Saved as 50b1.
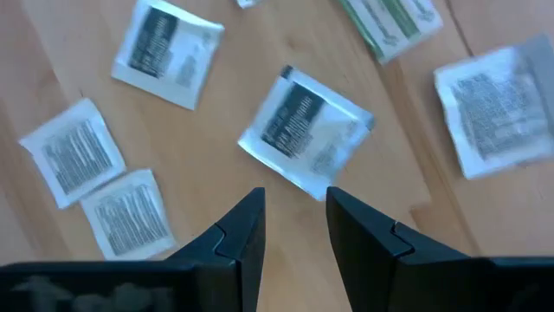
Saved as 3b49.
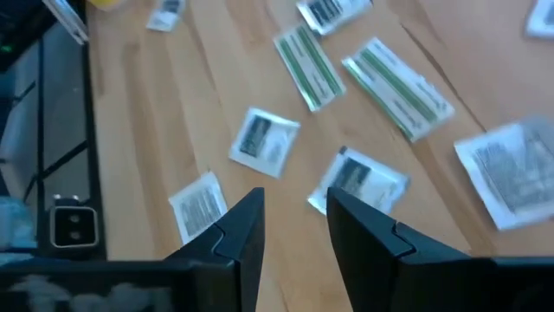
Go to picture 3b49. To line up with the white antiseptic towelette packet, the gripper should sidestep right.
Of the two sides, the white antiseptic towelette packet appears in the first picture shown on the left.
